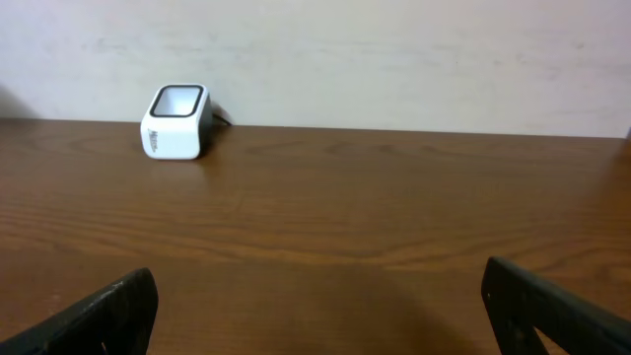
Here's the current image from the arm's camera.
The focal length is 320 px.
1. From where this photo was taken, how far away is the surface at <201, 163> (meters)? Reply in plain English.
Seen from the camera, the surface at <201, 163> lies at a depth of 0.489 meters.
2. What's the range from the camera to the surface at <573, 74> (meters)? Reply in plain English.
The surface at <573, 74> lies at roughly 0.531 meters from the camera.
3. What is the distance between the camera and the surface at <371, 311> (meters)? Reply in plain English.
The estimated depth of the surface at <371, 311> from the camera is 0.273 meters.
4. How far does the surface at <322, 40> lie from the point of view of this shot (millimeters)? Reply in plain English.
The z-distance from the camera to the surface at <322, 40> is 531 millimeters.
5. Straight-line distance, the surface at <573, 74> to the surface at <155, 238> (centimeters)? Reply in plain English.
From the surface at <573, 74> to the surface at <155, 238> it is 67.9 centimeters.
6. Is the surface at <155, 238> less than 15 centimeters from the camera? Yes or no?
No
